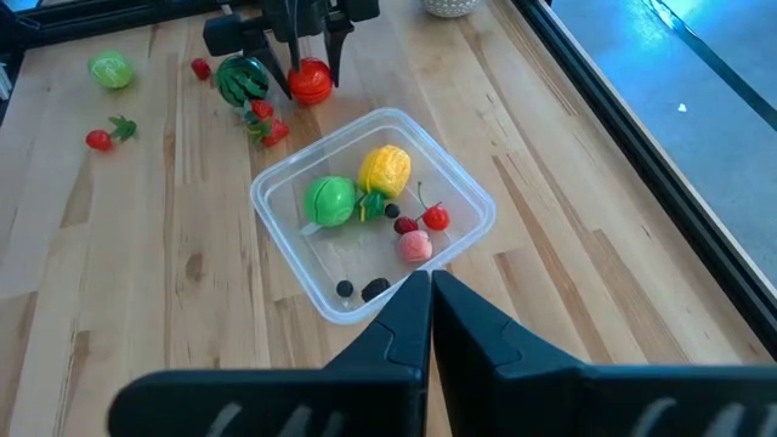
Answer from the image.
Measured across, the yellow fruit at <384, 171> comes to 4.7 cm.
Measured across, the pink ball comes to 3.1 cm.
Looking at the yellow fruit at <384, 171> and the green round fruit at <112, 73>, the camera sits closer to the yellow fruit.
The real-world distance between the green round fruit at <112, 73> and the pink ball at <414, 242> is approximately 44.6 cm.
